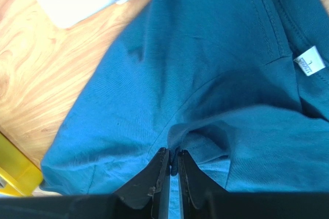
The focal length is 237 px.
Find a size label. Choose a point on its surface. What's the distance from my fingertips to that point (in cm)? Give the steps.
Where the fingertips would meet: pixel (173, 150), depth ≈ 14.9 cm
Size label: pixel (310, 61), depth ≈ 14.4 cm
Forward = object depth - fingertip depth = 14.4 - 14.9 = -0.5 cm
Right of the fingertips ≈ 8.4 cm
Down from the fingertips ≈ -5.5 cm
Distance = sqrt(forward^2 + right^2 + down^2) = sqrt((-0.5)^2 + 8.4^2 + (-5.5)^2) = 10.1 cm
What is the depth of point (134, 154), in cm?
29.3
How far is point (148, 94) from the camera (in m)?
0.212
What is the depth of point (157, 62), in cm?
18.5
